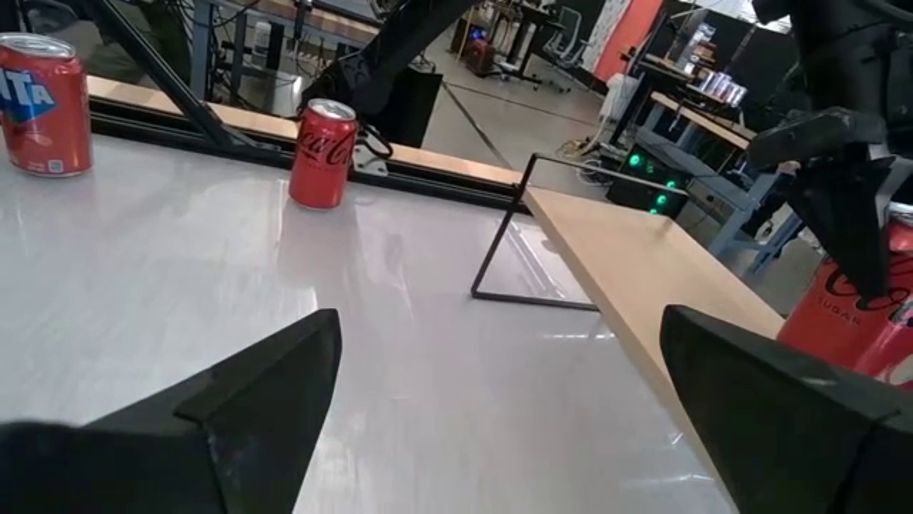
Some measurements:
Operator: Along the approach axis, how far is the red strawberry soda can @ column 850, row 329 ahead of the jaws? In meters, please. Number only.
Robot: 0.154
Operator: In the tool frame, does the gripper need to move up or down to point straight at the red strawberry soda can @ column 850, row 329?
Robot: down
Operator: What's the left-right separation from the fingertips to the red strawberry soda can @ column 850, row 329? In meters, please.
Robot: 0.235 right
